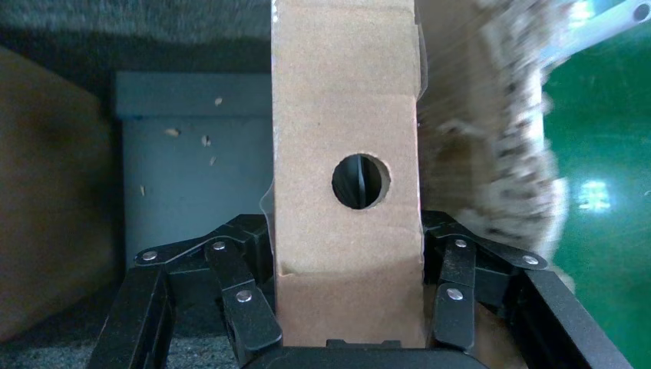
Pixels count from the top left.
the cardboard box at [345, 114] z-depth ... 11.6 cm
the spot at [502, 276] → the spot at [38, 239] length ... 32.8 cm
